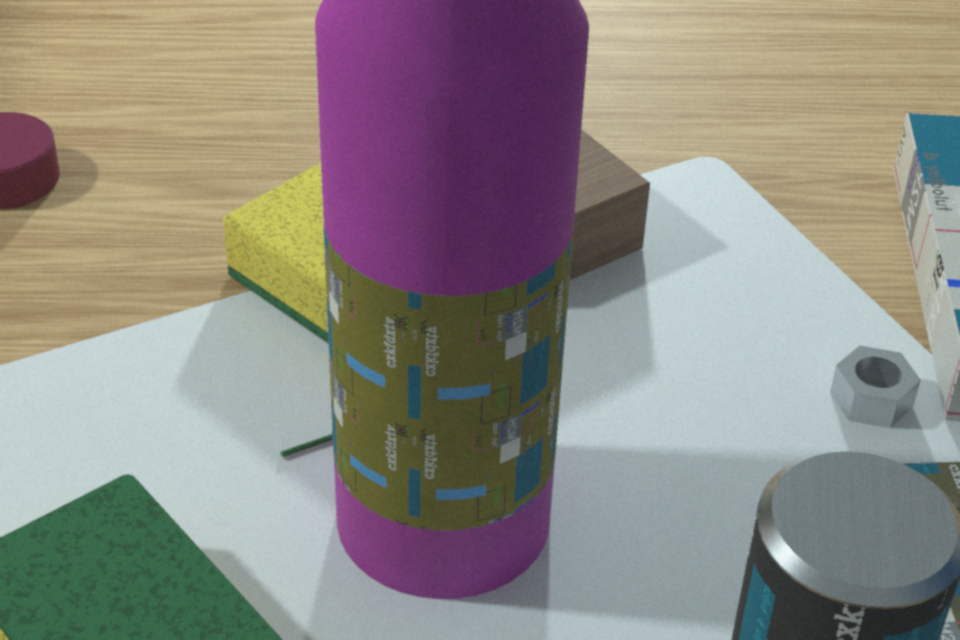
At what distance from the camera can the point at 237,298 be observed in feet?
2.580

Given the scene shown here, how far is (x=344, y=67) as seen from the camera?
0.511 metres

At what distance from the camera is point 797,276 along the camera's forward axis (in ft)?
2.658

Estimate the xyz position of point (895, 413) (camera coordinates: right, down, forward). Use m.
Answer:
(0.181, 0.041, 0.727)

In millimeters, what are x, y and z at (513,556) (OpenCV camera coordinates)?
(13, 92, 650)

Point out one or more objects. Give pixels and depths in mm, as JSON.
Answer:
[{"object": "bolt", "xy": [306, 445], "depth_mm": 709}]

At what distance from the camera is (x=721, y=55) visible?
3.166ft

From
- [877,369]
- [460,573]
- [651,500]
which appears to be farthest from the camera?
[877,369]

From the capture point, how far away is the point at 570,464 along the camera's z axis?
70.9 centimetres

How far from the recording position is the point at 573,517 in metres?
0.686

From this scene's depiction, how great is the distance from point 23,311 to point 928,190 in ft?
1.426

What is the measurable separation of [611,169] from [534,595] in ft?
0.782

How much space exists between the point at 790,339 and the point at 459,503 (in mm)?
227

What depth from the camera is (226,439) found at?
0.715 metres

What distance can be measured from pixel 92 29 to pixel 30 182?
16.9 centimetres

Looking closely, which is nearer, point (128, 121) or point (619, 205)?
point (619, 205)

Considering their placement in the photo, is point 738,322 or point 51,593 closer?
point 51,593

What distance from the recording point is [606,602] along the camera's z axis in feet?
2.141
